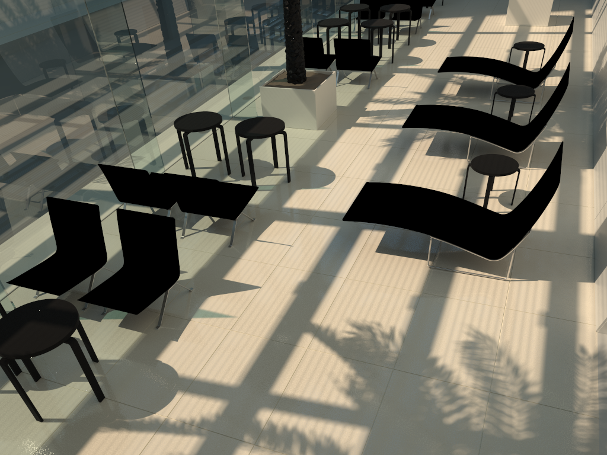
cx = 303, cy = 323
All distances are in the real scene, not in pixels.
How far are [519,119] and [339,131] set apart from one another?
9.70 feet

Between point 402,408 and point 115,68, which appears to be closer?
point 402,408

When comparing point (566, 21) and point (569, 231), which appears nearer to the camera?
point (569, 231)

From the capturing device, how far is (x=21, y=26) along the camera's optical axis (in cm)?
525

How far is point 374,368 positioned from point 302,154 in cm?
462

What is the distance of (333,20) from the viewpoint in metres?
11.2

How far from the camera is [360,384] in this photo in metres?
4.47

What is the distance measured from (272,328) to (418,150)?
438 centimetres

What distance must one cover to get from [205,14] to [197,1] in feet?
0.88

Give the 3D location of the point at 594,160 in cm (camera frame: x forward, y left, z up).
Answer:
(721, -406, 227)

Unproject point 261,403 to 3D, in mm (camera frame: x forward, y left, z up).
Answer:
(4383, 359, -675)

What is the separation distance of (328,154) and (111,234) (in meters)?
3.47

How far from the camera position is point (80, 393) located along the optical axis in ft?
15.1

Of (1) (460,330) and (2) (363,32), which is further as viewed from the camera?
(2) (363,32)

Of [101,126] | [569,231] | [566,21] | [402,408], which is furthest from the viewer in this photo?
[566,21]

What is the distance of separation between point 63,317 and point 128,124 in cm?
368

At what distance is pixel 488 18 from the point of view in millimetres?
13613

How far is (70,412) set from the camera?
4442 millimetres

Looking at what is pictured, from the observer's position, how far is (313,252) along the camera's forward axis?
6.01 m

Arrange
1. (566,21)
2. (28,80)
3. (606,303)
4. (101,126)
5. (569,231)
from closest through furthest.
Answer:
(606,303), (28,80), (569,231), (101,126), (566,21)

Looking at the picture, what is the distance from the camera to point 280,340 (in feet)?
16.2

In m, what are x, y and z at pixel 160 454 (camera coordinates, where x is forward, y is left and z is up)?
(4.06, 1.12, -1.03)

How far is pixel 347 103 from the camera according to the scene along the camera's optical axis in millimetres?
9547
